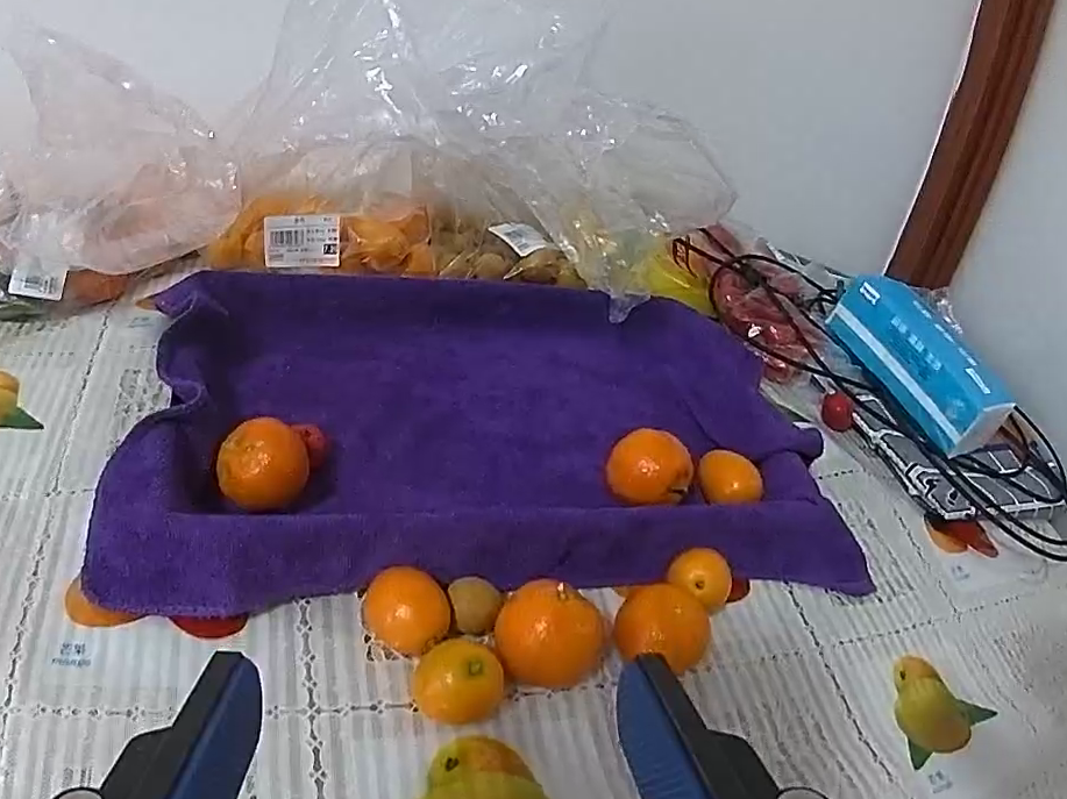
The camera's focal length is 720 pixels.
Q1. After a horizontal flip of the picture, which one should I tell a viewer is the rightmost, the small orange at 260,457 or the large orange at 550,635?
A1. the small orange

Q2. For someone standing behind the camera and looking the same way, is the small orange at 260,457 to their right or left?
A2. left

